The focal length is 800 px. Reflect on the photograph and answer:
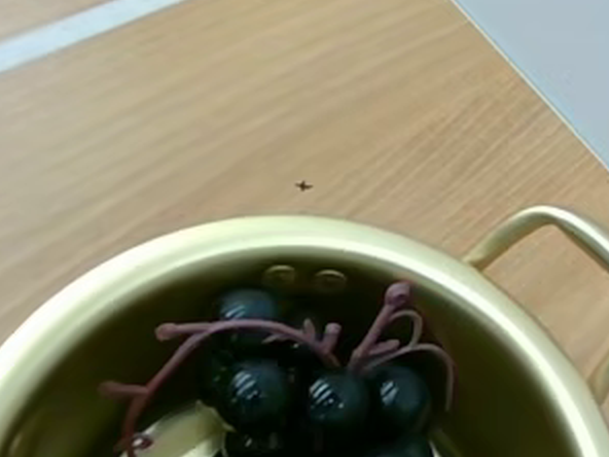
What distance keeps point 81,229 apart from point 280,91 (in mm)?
96

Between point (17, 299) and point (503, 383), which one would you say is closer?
point (503, 383)

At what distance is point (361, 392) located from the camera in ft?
0.678

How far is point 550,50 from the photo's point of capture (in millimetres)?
333

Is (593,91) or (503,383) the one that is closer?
(503,383)

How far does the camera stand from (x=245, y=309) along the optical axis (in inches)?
8.41

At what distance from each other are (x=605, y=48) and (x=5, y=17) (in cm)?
23.3

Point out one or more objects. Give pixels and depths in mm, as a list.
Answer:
- round gold metal pot (505, 427): 216 mm

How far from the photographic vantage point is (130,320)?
0.687 ft

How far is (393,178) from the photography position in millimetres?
319

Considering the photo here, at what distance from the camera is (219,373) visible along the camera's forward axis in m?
0.211

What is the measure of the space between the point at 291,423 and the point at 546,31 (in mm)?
208

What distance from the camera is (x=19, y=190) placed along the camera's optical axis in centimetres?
30.1

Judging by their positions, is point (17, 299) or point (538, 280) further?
point (538, 280)

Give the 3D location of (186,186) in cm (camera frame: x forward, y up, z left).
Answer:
(30.8, 1.5, 4.2)

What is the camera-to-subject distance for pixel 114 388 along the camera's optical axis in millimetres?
213

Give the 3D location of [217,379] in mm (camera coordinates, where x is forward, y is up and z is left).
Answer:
(211, -40, 22)

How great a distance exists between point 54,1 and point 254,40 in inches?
3.05
